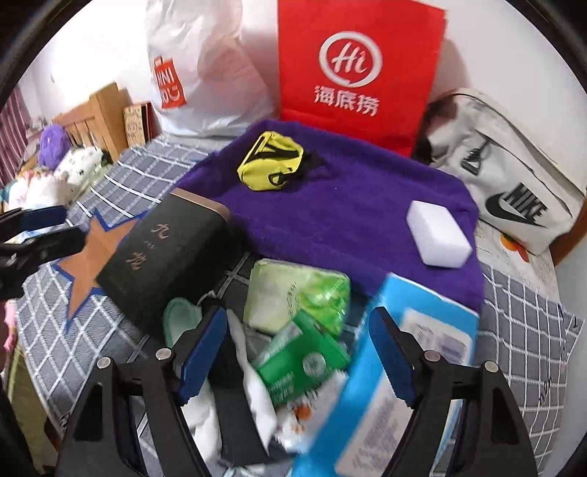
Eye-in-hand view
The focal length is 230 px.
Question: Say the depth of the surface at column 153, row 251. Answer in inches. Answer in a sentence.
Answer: The range from the camera to the surface at column 153, row 251 is 5.8 inches.

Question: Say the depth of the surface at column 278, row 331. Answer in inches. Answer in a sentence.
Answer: The range from the camera to the surface at column 278, row 331 is 6.4 inches.

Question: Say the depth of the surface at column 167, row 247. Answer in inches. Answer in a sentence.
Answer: The range from the camera to the surface at column 167, row 247 is 5.9 inches.

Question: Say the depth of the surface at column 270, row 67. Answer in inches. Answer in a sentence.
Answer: The range from the camera to the surface at column 270, row 67 is 12.1 inches.

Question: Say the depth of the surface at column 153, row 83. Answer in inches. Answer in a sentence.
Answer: The range from the camera to the surface at column 153, row 83 is 10.7 inches.

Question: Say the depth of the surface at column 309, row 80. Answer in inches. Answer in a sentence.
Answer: The range from the camera to the surface at column 309, row 80 is 10.3 inches.

